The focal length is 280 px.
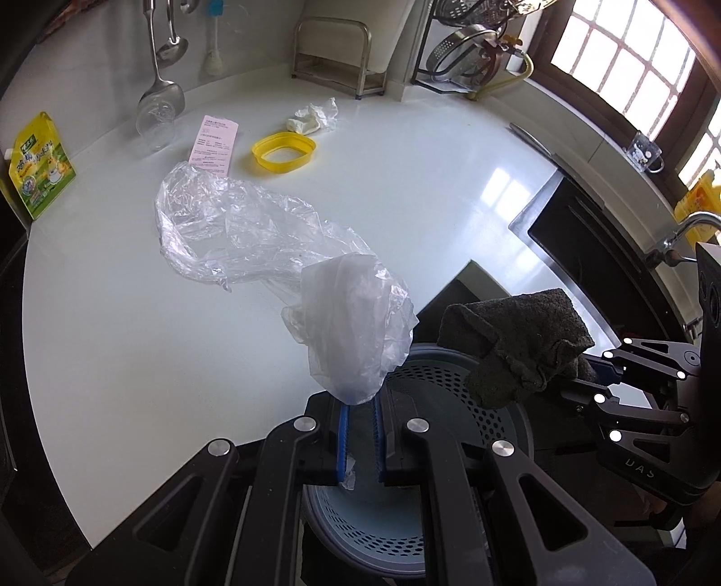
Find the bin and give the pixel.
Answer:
(433, 374)

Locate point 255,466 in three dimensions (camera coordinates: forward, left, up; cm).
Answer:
(6.5, 3.0, -4.8)

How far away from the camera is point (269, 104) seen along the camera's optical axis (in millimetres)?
394

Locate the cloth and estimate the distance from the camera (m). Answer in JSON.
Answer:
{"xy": [518, 343], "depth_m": 0.128}

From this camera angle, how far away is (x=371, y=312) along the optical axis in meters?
0.086

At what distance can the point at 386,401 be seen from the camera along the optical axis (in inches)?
3.56

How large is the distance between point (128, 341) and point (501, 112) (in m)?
0.899

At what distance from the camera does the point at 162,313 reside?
0.630 feet

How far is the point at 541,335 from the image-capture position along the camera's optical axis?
4.73 inches

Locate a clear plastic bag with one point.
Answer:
(271, 244)

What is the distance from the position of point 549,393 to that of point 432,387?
7.8 centimetres

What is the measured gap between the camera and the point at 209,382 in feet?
0.576

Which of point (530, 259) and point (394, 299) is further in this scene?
point (530, 259)

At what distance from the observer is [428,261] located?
0.846ft

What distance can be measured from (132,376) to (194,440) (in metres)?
0.078

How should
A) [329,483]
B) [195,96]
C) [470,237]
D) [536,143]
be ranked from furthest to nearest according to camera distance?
[536,143] > [195,96] > [470,237] > [329,483]

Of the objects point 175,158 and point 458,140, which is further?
point 458,140

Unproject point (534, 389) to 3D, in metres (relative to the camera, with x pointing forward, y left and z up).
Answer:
(0.118, -0.090, -0.046)

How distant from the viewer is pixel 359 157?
1.072 ft

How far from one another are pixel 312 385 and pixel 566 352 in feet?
0.532
